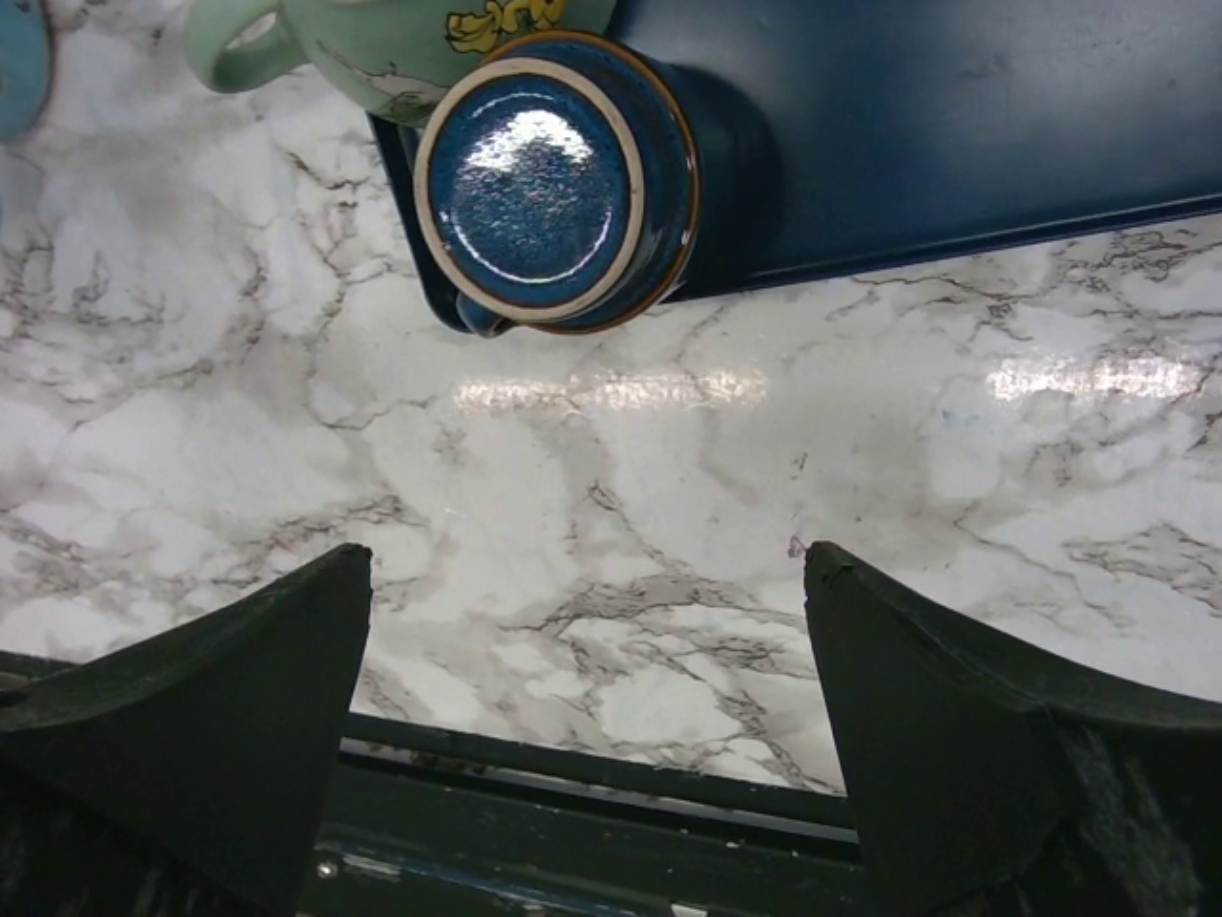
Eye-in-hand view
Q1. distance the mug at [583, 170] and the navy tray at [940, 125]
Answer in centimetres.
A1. 10.5 centimetres

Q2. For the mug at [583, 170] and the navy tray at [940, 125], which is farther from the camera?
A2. the navy tray

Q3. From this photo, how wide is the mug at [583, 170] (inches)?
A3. 2.4 inches

